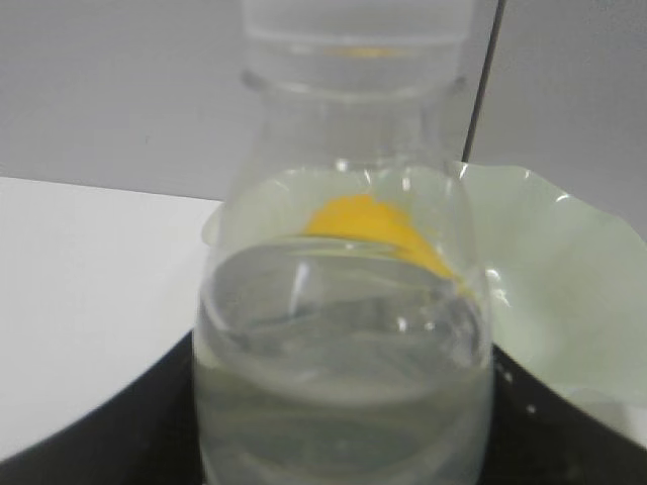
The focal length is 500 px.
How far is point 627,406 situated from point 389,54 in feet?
0.73

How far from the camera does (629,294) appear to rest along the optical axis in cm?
22.2

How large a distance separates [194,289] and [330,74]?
0.15 metres

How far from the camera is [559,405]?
0.267 ft

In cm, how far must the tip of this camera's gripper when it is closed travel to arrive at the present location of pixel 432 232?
20.4

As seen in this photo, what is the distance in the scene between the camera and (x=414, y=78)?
30.9cm

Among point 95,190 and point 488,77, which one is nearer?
point 488,77

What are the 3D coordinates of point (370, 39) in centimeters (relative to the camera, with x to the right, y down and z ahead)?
(2.8, -11.0, 29.8)

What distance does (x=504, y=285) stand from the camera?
0.29 meters

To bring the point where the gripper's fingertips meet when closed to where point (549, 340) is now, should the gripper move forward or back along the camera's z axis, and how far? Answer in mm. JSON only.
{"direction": "forward", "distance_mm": 125}

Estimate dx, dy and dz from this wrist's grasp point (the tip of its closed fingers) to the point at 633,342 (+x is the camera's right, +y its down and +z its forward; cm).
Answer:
(12.1, 1.1, 8.0)

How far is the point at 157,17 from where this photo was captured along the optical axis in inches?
11.57

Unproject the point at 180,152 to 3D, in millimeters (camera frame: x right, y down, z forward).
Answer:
(-100, -51, 349)

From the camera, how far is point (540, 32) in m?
0.28

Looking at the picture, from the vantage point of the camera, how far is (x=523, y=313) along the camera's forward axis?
26.9cm

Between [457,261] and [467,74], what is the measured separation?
0.369 ft

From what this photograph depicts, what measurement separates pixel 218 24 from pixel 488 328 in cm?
22.8

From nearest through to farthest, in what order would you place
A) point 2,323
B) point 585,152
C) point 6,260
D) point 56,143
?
point 2,323 → point 6,260 → point 585,152 → point 56,143

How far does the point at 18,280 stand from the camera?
26.7cm

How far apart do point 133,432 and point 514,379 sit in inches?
2.52

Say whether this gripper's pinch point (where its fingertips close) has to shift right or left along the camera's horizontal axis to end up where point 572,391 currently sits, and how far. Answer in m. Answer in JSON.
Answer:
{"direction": "right", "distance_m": 0.087}

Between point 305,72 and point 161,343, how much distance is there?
0.18 m

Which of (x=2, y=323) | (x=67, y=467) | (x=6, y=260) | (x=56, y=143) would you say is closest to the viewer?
(x=67, y=467)

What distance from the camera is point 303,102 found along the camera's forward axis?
0.33 metres

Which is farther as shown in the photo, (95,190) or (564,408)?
(95,190)

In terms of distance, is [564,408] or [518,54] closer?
[564,408]

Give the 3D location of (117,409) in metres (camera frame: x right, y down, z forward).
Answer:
(-0.033, 0.030, 0.080)
